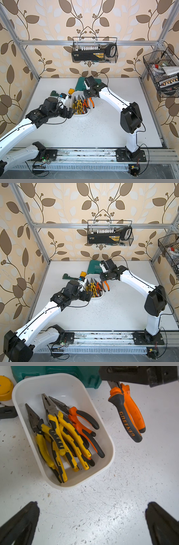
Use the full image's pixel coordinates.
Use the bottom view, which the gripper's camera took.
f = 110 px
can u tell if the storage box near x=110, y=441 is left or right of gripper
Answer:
right
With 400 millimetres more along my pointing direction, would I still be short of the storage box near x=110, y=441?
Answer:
nope
